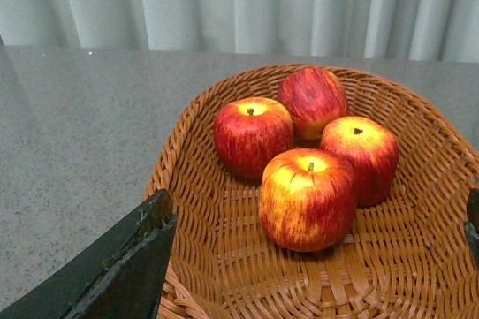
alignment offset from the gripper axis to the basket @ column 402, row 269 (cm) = right 7.5; down 14.3
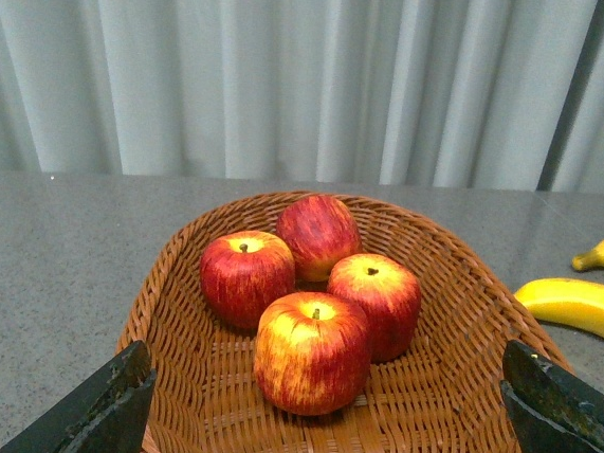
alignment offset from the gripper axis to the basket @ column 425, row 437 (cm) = right 7.5; down 14.3
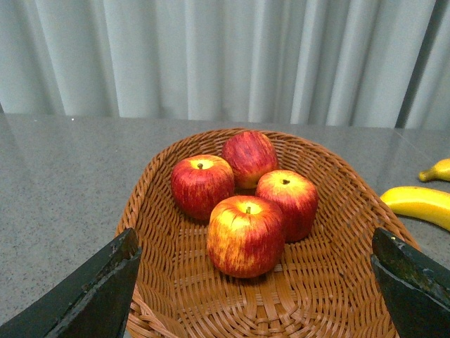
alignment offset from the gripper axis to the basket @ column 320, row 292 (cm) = right 7.5; down 14.3
